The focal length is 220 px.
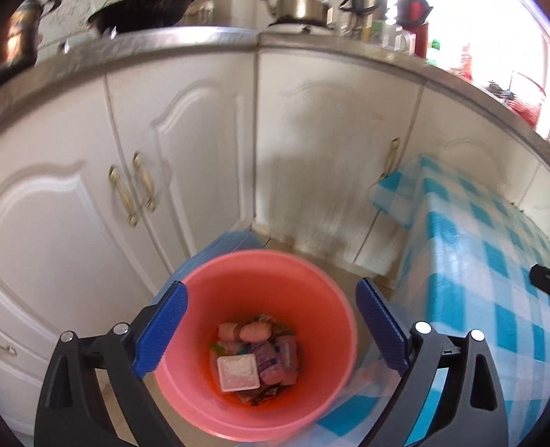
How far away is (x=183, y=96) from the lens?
1.157 feet

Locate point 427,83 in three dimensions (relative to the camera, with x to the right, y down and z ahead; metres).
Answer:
(0.336, -0.304, 0.322)

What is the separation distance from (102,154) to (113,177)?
0.048 m

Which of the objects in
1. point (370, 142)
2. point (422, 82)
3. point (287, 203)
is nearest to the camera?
point (422, 82)

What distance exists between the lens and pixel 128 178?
0.325 metres

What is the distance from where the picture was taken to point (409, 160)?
453 mm

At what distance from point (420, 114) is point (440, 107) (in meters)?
0.058

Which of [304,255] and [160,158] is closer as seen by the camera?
[160,158]

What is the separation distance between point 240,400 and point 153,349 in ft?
1.104

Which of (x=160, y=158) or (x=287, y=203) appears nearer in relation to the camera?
(x=160, y=158)

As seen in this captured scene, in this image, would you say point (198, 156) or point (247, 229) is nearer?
point (198, 156)

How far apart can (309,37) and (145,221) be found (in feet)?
1.813

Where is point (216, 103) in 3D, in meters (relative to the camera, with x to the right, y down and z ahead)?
(-0.134, -0.277, 0.443)

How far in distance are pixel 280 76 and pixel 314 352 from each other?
0.618m

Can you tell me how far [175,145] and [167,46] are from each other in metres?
0.206

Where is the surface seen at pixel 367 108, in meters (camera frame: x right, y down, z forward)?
(0.221, -0.270, 0.438)

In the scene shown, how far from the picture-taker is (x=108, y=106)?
0.753ft

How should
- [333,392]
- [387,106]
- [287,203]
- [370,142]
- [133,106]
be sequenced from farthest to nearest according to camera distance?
[287,203], [370,142], [387,106], [133,106], [333,392]

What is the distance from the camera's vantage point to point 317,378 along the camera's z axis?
24.8 centimetres

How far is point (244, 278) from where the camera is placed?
291 mm

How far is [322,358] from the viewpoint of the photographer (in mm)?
264

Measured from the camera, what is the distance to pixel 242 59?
17.08 inches

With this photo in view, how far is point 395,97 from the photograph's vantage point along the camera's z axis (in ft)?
1.261
